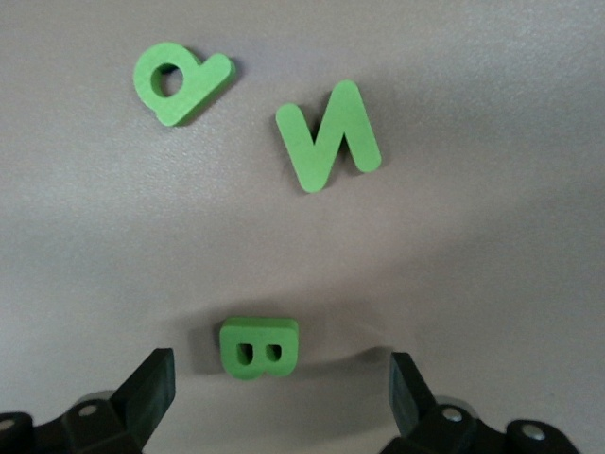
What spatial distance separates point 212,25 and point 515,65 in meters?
0.105

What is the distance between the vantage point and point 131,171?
14.0cm

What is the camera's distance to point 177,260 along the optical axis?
0.147 m

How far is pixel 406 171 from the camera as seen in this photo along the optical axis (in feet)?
0.440

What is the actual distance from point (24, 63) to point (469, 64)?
0.524ft

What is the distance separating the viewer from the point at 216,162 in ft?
0.452

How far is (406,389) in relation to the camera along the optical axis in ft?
0.407

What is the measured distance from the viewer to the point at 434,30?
0.404ft

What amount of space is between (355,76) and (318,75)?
0.044 feet

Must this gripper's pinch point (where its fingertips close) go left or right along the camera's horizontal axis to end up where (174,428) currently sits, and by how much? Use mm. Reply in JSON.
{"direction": "left", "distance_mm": 49}

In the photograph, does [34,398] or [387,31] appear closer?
[387,31]

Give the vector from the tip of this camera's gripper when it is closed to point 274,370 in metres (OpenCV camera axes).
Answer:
(-0.002, -0.007, -0.018)

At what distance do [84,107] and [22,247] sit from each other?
65 mm

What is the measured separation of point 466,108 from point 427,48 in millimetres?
24

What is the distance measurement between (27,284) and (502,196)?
0.637 feet

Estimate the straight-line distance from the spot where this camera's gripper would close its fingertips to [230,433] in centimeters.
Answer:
3.8

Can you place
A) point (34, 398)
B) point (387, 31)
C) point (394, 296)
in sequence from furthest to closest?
1. point (34, 398)
2. point (394, 296)
3. point (387, 31)

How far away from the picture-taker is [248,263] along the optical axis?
0.479 ft

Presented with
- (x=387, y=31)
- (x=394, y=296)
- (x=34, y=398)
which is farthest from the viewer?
(x=34, y=398)

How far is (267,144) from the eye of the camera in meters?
0.135

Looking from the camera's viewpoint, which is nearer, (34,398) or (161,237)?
(161,237)

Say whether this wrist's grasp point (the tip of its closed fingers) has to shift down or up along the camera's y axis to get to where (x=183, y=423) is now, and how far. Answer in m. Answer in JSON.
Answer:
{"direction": "down", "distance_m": 0.025}

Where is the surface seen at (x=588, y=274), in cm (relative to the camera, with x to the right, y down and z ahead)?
(10.8, 1.7, 13.8)

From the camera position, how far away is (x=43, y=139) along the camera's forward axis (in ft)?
0.458

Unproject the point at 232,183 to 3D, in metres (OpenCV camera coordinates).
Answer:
(-0.028, -0.018, 0.139)

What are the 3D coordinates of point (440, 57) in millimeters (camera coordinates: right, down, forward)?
(46, -60, 125)

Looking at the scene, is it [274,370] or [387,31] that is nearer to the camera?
[387,31]
